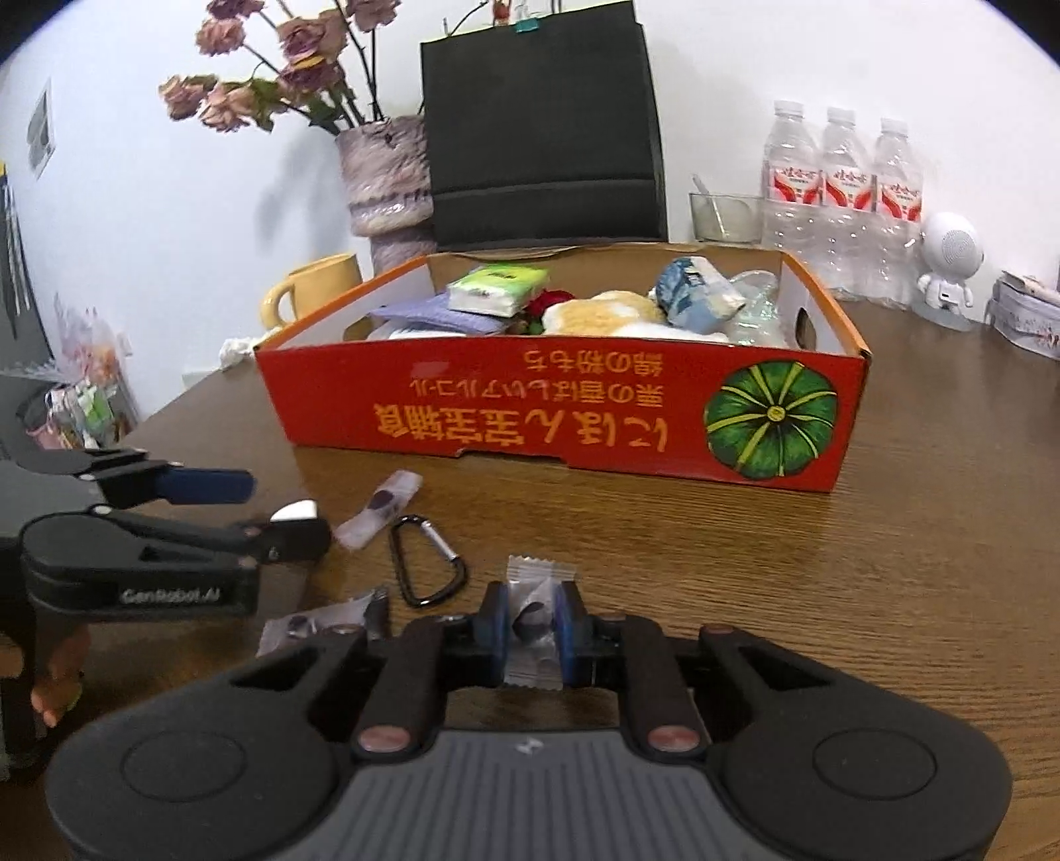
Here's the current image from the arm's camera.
Query: Width of the black carabiner at <424, 524> please.
Result: Around 26 mm
Query: How much distance separates the camera from the red box at <767, 416>?
Result: Around 188 mm
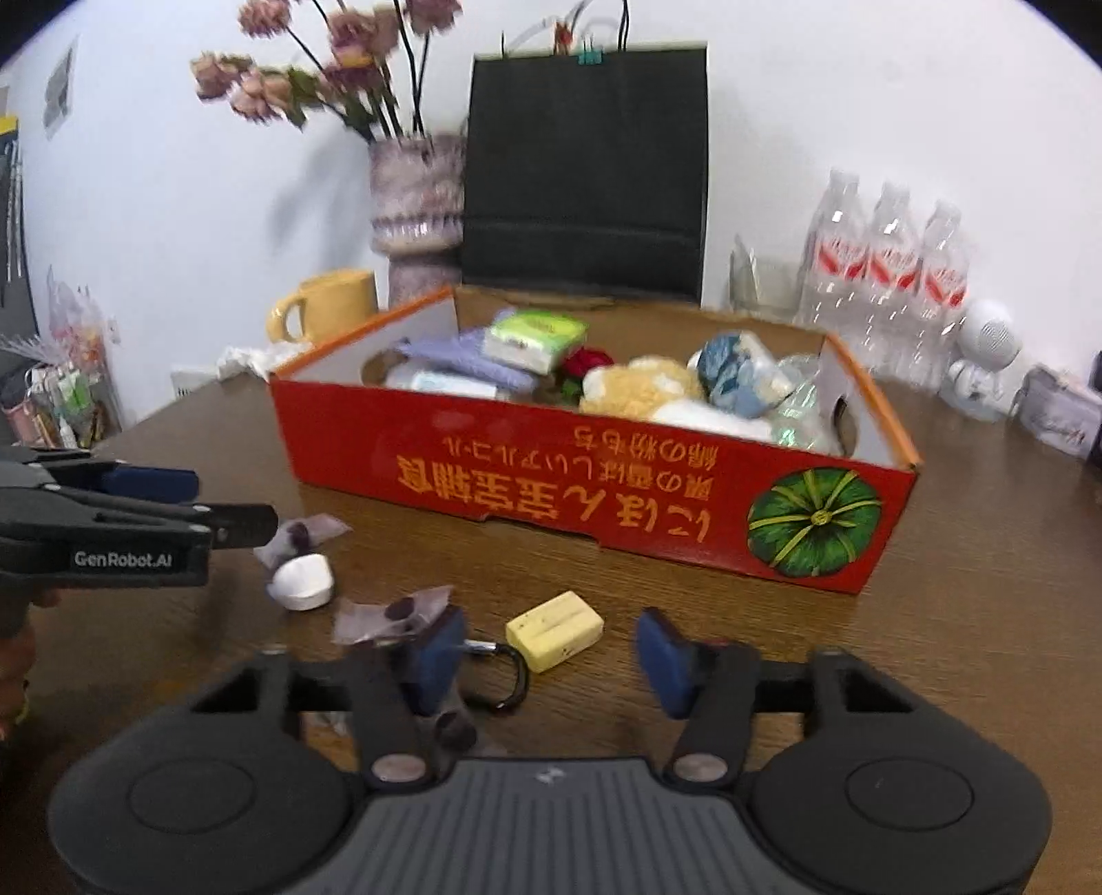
Query: Width of the pale yellow block at <552, 632> please.
Result: Around 23 mm
Query: How much distance separates the camera from the pale yellow block at <552, 632>?
Result: Around 184 mm
